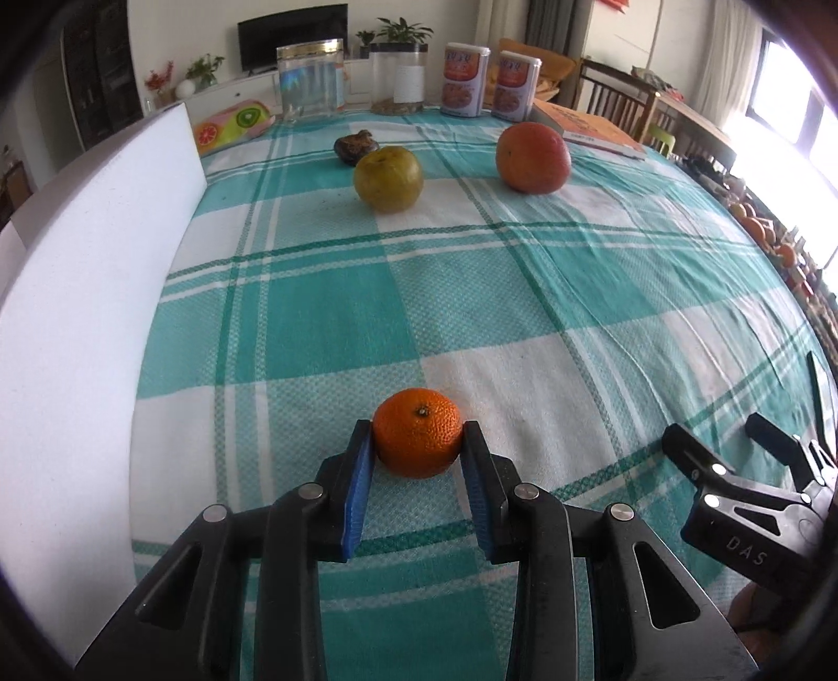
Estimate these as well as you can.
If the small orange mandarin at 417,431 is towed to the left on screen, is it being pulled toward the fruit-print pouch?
Yes.

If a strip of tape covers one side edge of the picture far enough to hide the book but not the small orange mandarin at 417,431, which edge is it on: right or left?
Right.

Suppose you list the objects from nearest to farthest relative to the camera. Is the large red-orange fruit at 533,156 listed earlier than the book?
Yes.

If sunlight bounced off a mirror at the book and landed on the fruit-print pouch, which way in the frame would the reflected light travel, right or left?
Left.

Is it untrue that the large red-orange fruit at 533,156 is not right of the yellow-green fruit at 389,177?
Yes.

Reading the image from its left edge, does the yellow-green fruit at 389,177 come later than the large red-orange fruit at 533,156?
No.

